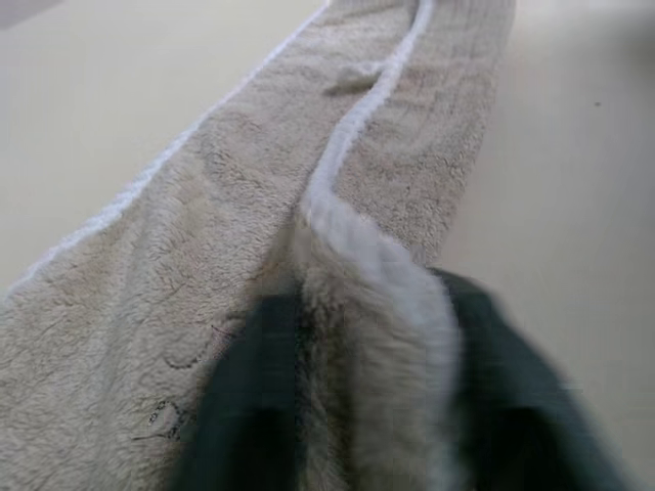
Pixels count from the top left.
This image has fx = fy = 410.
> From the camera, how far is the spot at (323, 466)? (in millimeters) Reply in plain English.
In camera coordinates, the spot at (323, 466) has a depth of 70 mm.
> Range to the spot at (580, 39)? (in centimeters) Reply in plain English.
From the lens, the spot at (580, 39) is about 26.4 cm away.
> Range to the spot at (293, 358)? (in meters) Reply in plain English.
From where the picture was taken, the spot at (293, 358) is about 0.061 m away.
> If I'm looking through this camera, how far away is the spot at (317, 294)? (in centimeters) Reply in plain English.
The spot at (317, 294) lies at roughly 7.7 cm from the camera.
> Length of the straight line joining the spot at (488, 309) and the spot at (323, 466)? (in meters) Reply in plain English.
Going straight from the spot at (488, 309) to the spot at (323, 466) covers 0.040 m.
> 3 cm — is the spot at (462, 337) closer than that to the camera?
no
